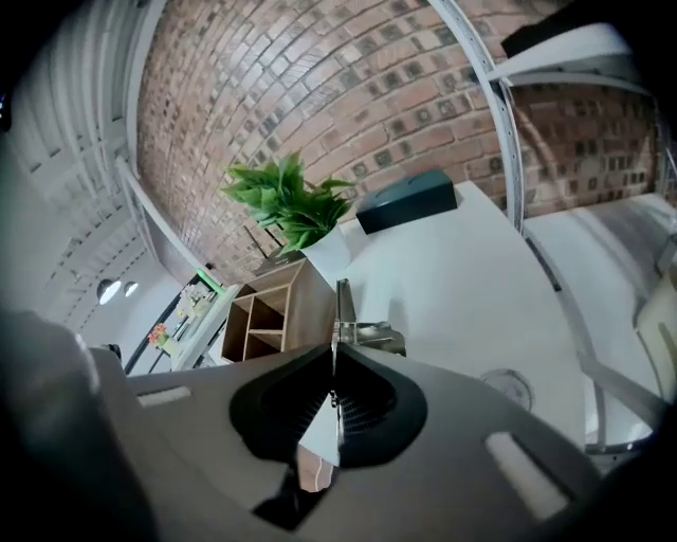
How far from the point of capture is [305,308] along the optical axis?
0.20m

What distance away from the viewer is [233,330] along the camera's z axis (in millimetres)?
269

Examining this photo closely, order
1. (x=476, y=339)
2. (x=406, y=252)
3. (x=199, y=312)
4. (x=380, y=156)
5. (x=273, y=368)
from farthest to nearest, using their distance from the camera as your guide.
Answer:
(x=199, y=312) → (x=380, y=156) → (x=406, y=252) → (x=476, y=339) → (x=273, y=368)

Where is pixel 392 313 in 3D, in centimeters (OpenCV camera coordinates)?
(8.4, 7.0, 21.8)

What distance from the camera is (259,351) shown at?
217 millimetres

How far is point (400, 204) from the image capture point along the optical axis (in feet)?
1.11

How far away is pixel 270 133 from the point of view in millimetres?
440

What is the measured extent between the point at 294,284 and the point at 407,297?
0.16 meters

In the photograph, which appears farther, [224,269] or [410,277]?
[224,269]

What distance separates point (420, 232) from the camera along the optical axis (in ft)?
1.02

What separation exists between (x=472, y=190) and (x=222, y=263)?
174.5 centimetres

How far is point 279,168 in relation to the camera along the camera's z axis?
23.1cm

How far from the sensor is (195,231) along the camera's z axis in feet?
3.69

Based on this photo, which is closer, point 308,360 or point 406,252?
point 308,360

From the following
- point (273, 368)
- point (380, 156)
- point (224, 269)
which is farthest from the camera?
point (224, 269)

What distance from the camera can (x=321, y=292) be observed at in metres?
0.24

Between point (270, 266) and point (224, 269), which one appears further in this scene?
point (224, 269)

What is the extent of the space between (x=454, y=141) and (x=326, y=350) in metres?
0.54

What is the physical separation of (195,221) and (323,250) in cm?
134.8

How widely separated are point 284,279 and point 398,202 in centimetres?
29.7

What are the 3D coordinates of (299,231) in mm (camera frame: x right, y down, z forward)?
(-69, -67, 303)

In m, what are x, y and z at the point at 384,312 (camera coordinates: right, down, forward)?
(0.074, 0.071, 0.228)

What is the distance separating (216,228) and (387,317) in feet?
4.05
